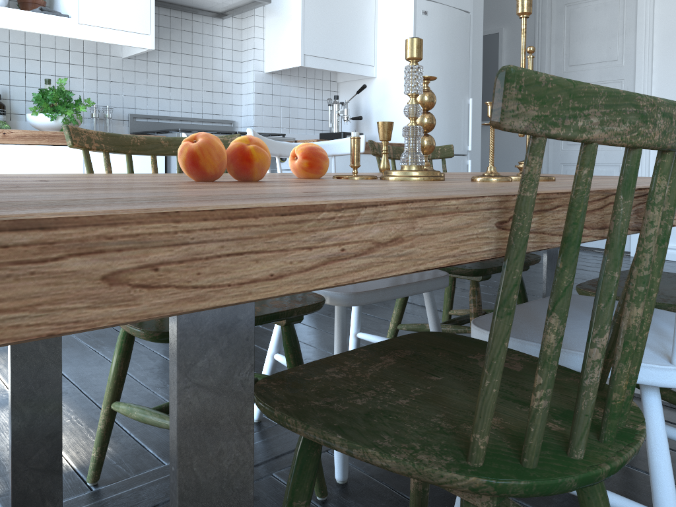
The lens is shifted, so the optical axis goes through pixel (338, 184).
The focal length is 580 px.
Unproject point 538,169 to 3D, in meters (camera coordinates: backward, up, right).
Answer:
(-0.50, 0.01, 0.17)

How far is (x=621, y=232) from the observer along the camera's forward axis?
0.56m

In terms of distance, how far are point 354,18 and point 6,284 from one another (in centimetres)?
367

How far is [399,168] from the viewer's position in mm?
3631

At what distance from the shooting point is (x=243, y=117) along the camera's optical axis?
12.5 feet

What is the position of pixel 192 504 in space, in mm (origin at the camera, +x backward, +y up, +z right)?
(-517, -285, -129)

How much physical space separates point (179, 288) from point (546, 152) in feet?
18.1

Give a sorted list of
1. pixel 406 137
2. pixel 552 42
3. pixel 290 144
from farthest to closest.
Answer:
pixel 552 42 → pixel 290 144 → pixel 406 137

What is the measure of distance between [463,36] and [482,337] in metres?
3.25

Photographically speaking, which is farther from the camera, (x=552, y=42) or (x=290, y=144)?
(x=552, y=42)

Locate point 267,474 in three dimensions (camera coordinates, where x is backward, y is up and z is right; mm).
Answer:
(-1389, -693, -168)

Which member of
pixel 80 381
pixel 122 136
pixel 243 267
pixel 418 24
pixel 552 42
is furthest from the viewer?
pixel 552 42

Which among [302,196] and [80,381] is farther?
[80,381]

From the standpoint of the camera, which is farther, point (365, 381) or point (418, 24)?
point (418, 24)

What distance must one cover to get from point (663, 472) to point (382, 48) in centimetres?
328

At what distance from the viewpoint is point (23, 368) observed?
3.17 feet

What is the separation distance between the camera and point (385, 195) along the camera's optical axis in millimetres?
526

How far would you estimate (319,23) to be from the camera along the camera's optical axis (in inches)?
141

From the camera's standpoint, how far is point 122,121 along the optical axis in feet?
10.9

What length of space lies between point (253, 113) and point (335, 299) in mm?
2513

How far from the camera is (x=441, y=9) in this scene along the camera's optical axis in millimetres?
3813

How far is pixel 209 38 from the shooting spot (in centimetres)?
366

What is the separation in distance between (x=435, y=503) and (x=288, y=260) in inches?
44.5
